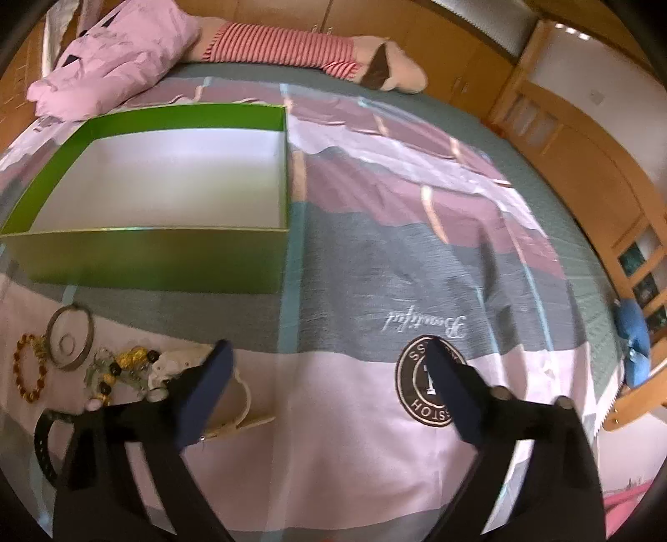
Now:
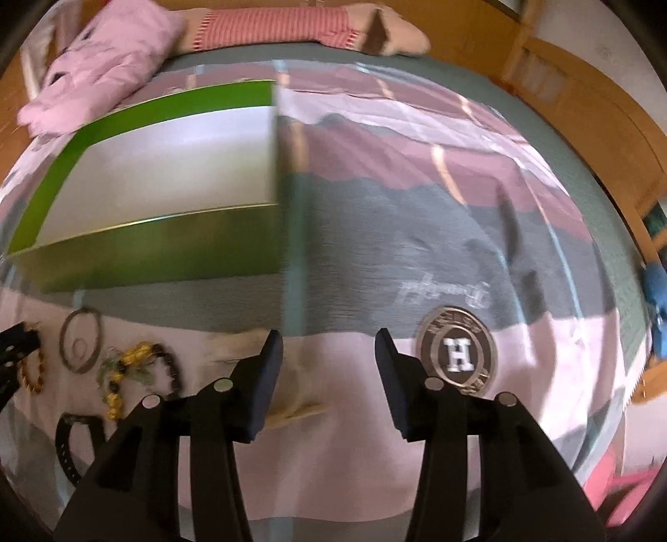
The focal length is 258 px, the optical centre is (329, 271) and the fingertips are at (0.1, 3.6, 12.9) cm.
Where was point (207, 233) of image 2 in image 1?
[211, 249]
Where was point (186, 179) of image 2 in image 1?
[189, 192]
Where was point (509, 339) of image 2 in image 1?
[483, 367]
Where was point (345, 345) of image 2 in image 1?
[333, 365]
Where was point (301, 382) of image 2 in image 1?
[291, 395]
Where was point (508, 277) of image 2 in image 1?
[484, 312]
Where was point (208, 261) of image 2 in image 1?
[208, 276]
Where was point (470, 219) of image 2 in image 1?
[452, 257]
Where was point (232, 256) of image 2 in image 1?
[235, 274]
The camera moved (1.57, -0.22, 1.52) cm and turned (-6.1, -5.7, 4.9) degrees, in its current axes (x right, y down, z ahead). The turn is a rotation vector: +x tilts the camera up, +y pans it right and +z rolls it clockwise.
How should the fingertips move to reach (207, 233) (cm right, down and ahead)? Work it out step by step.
Same point in image 1: (211, 249)
Lens distortion: too large to triangulate
Estimated depth ≈ 13.6 cm
Right of the camera ≈ -7.1 cm
Down from the camera ≈ -2.2 cm
Offset = (right, down, depth) - fingertips = (-7.1, -2.2, 13.6) - (0.1, 3.6, 12.9) = (-7.2, -5.8, 0.7) cm
Would the fingertips close on that exact spot? no
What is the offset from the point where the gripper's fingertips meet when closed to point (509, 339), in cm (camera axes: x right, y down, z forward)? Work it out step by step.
Same point in image 1: (483, 367)
Lens distortion: too large to triangulate
Estimated depth ≈ 17.6 cm
Right of the camera ≈ 15.4 cm
Down from the camera ≈ 5.8 cm
Offset = (right, down, depth) - fingertips = (15.4, 5.8, 17.6) - (0.1, 3.6, 12.9) = (15.3, 2.2, 4.7) cm
Would the fingertips close on that exact spot? no
